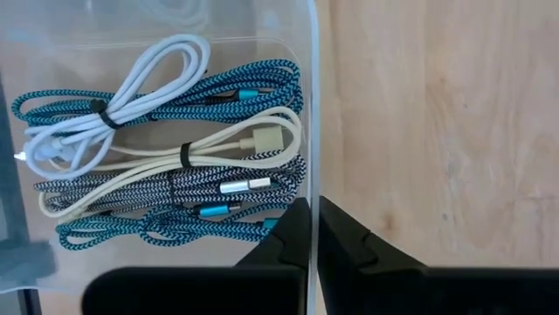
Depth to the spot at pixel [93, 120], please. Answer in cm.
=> 14.1
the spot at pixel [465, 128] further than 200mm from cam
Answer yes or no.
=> No.
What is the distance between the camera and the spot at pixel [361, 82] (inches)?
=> 6.4
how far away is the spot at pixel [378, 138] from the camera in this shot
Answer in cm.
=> 16.5
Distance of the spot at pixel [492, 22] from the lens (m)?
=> 0.148
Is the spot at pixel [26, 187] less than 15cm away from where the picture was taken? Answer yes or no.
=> No.
